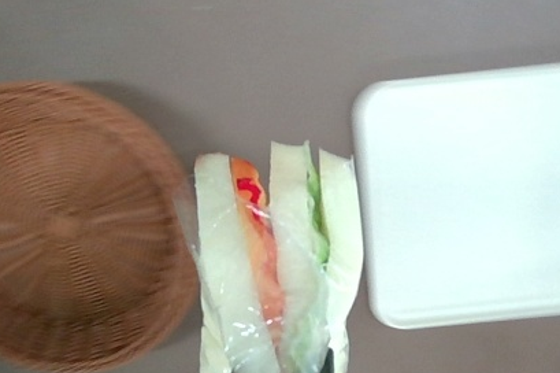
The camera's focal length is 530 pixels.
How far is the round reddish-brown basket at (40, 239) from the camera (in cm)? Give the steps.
True span ≈ 29.1 cm
Opposite edges: (25, 82), (59, 372)
Span in pixels = √((59 − 25)² + (372 − 82)²) = 292 px
Depth = focal length × true span / span in pixels = 530 × 29.1 / 292 = 52.8 cm
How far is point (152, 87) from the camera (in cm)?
52.0
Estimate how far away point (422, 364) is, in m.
0.606
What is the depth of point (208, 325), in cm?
16.0
